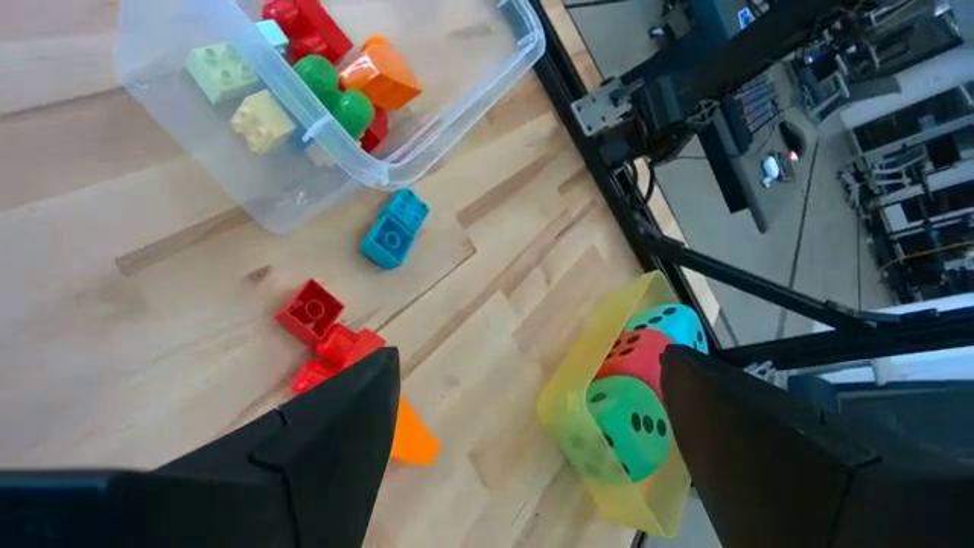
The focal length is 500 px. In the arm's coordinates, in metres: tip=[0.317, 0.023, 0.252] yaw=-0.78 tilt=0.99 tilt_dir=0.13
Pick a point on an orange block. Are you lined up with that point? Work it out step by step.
Orange block: at (376, 75)
Going straight down, the gripper lands at: (203, 432)
Offset right in the picture ~ 0.051 m
Offset up in the picture ~ 0.257 m
Picture right, in the arm's axes = (cos(yaw), sin(yaw)) = (cos(-0.78), sin(-0.78)) = (0.711, -0.703)
Picture up, in the arm's axes = (-sin(yaw), cos(yaw)) = (0.703, 0.711)
Move = offset right * picture right + offset up * picture up = 0.051 * (0.711, -0.703) + 0.257 * (0.703, 0.711) = (0.217, 0.147) m
Target = tip + move = (0.317, 0.023) + (0.217, 0.147) = (0.534, 0.170) m
Length of the move = sqrt(0.217**2 + 0.147**2) = 0.262 m
Lined up (within 0.02 m)? 0.262 >= 0.02, so no
